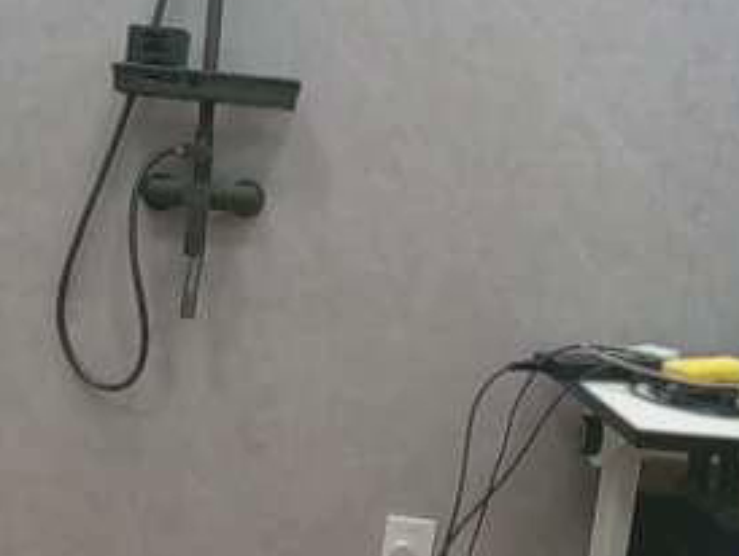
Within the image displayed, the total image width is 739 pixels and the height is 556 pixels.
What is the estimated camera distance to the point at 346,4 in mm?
1681

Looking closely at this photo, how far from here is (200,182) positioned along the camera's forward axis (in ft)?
5.30

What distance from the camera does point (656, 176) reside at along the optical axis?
174.6cm

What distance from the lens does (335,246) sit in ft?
5.64

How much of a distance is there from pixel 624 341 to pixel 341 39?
2.185 feet

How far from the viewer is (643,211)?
5.742 ft

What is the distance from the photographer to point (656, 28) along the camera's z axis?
1719 mm

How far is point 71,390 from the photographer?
1711 millimetres

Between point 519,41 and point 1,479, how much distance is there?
1.09 metres

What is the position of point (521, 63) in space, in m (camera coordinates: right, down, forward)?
(0.235, -0.332, 1.710)

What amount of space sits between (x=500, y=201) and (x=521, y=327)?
0.685 ft

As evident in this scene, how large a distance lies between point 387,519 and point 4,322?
70.9 centimetres

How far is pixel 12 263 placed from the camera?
168.3 centimetres

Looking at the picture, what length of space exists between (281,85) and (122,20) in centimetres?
28.8

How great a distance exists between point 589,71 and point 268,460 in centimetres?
80.6

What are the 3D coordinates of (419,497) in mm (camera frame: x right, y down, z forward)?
(82, 370, 1775)

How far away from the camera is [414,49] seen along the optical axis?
1696mm

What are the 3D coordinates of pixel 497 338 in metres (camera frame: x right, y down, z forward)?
(0.206, 0.101, 1.756)
